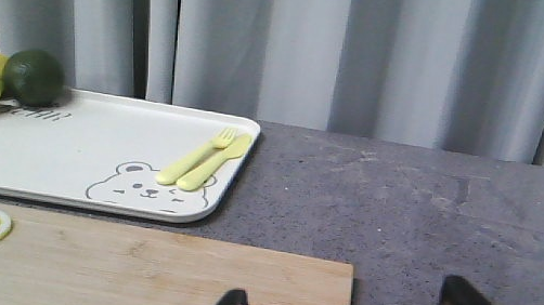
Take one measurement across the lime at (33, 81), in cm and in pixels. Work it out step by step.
Actual size ≈ 6.9 cm
Opposite edges: (33, 50), (33, 106)
Size in the image = 106 − 50 = 56 px
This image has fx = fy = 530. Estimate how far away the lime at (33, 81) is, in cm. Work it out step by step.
Distance from the camera = focal length × actual size ÷ size in the image = 530 × 6.9 ÷ 56 = 65.3 cm
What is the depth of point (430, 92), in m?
0.75
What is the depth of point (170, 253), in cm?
42.7
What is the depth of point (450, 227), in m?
0.56
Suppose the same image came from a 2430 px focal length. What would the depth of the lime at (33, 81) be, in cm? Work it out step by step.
Distance from the camera = focal length × actual size ÷ size in the image = 2430 × 6.9 ÷ 56 = 299.4 cm
